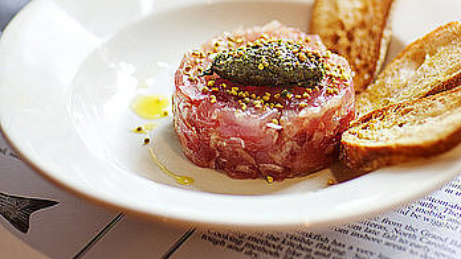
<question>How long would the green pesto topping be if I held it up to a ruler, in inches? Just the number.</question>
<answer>2</answer>
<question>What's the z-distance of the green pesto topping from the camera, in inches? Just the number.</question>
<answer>23</answer>
